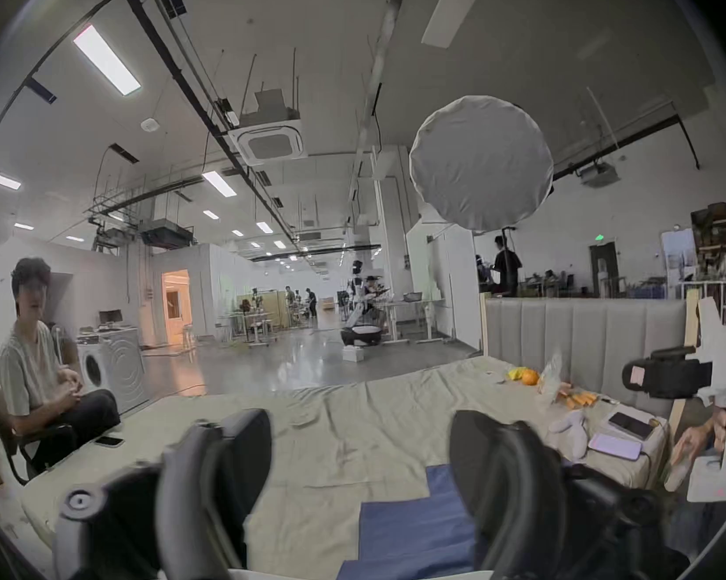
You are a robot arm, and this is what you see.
(1) distance camera the spot at x=490, y=105
Answer in cm. A rough figure will do.
Solution: around 95 centimetres
(2) What distance separates the spot at x=204, y=113 from the camera? Answer in cm. A rough figure will do.
Solution: around 249 centimetres
(3) closer to camera: the spot at x=262, y=171 or the spot at x=496, y=139?
Solution: the spot at x=496, y=139
(4) The spot at x=388, y=376 is how far from the camera? Answer in cm. A rough figure will do.
Solution: around 271 centimetres
(5) Depth reading at the spot at x=557, y=336? Answer in cm. A rough figure will do.
Solution: around 84 centimetres
(6) i need the depth for the spot at x=582, y=275
Answer in cm. A rough figure will do.
Solution: around 583 centimetres
